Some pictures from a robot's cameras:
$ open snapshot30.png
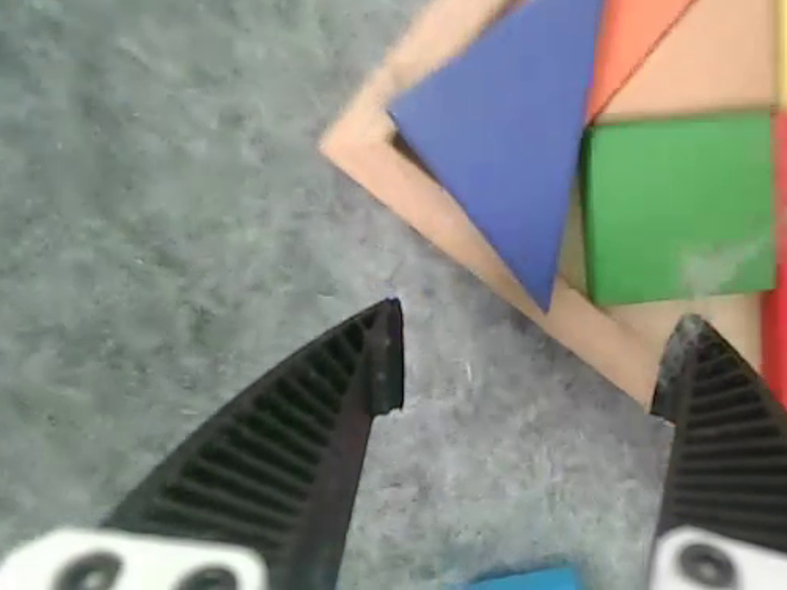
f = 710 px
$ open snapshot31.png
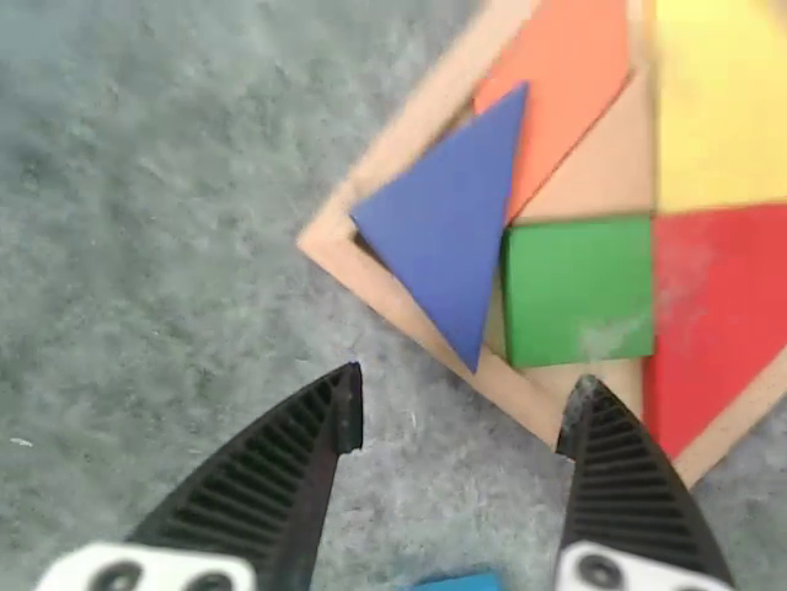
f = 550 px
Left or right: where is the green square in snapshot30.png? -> Right.
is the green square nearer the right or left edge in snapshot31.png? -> Right.
